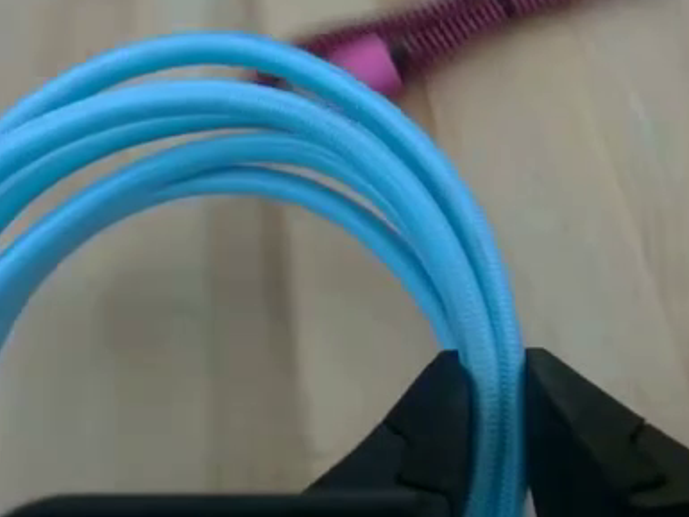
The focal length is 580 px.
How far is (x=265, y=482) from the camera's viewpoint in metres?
0.15

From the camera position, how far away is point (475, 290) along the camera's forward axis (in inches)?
3.85

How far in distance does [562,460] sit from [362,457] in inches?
1.04

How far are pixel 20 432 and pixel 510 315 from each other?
0.472 feet

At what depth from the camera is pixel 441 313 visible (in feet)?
0.35

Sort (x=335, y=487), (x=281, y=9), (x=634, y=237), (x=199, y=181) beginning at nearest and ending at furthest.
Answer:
1. (x=335, y=487)
2. (x=199, y=181)
3. (x=634, y=237)
4. (x=281, y=9)

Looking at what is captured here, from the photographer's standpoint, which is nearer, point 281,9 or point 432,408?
point 432,408

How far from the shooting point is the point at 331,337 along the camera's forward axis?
15.9cm

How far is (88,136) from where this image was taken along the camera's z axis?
4.99 inches

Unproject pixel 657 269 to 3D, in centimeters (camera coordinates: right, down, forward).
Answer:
(8.4, 0.3, 14.4)

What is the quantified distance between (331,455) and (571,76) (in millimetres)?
132

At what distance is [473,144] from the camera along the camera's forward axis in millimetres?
171

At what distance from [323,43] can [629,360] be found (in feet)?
0.41

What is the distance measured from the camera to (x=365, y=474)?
0.06 metres

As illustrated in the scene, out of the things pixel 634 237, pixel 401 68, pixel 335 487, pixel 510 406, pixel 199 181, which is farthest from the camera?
pixel 401 68

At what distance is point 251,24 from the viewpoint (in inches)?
8.20

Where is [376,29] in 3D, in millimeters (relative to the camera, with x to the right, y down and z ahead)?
(10, -68, 172)

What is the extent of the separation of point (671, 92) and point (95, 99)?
0.15m

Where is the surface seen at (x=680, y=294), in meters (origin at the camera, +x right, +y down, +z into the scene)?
(0.089, 0.009, 0.140)

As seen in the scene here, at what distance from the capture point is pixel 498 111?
0.17m

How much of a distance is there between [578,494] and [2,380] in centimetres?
16.9

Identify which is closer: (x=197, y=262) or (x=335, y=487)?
(x=335, y=487)

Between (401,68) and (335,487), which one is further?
(401,68)
